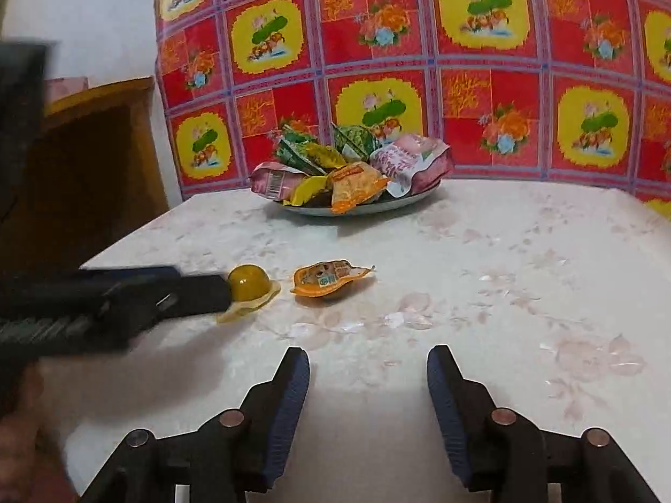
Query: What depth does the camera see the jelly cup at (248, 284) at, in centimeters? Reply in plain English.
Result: Relative to the camera, the jelly cup at (248, 284) sits at a depth of 18.1 cm.
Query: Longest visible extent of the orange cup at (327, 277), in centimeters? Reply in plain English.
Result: Tip to tip, the orange cup at (327, 277) measures about 4.2 cm.
